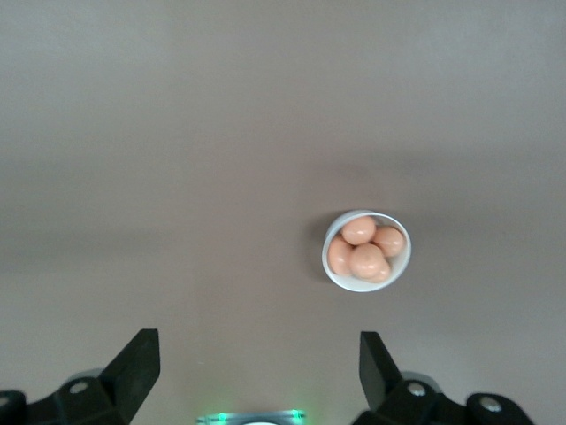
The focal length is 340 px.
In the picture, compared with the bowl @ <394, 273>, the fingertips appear lower.
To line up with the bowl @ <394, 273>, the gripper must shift right.
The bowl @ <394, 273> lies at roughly 18.5 inches from the camera.
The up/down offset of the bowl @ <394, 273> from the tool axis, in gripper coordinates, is 2.2 inches down.
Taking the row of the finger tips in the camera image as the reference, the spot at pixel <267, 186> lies above it.
